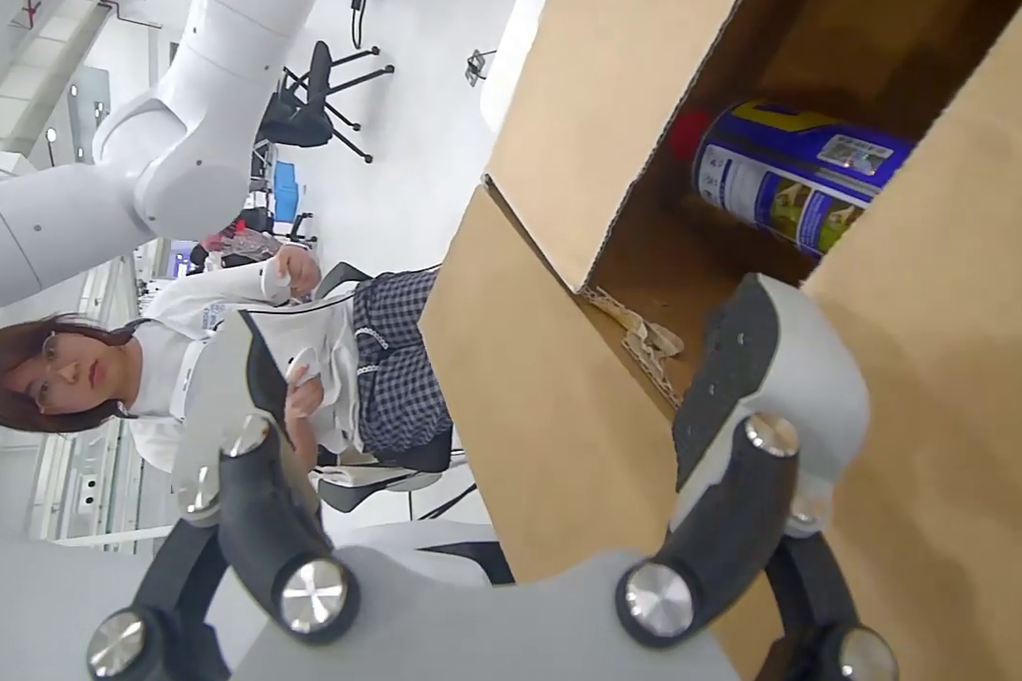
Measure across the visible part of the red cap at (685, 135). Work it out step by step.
True span ≈ 3.0 cm
Edges: (675, 155), (699, 109)
Span in pixels = √((699 - 675)² + (155 - 109)²) = 52 px
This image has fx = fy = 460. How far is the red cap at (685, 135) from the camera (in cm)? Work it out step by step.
Distance = focal length · true span / span in pixels = 460 · 3.0 / 52 = 26.5 cm
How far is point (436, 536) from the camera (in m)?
0.43
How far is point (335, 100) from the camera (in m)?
3.25
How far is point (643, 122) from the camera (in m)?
0.16
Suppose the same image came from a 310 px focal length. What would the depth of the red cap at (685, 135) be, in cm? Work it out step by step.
Distance = focal length · true span / span in pixels = 310 · 3.0 / 52 = 17.9 cm
